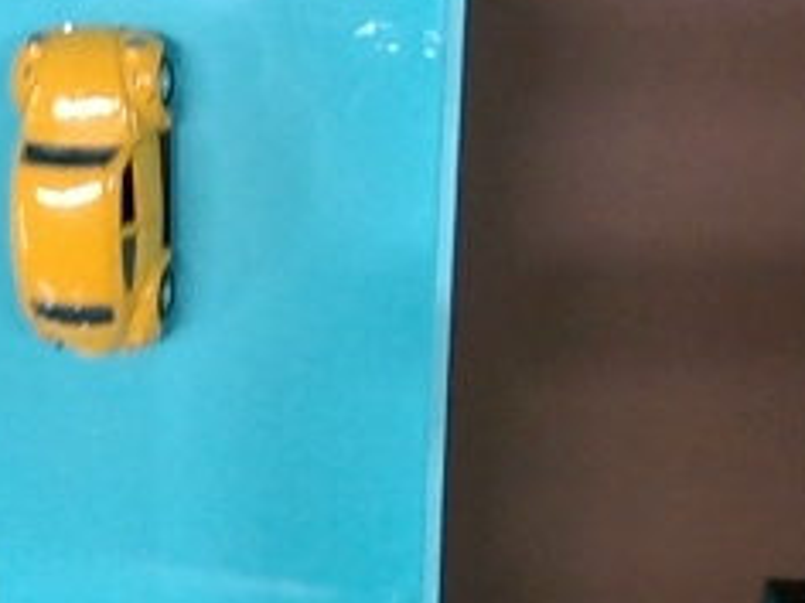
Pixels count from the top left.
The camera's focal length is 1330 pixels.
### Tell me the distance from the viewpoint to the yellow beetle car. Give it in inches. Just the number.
15.7

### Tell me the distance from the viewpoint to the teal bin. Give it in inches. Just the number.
17.4

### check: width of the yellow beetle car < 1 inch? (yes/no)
no

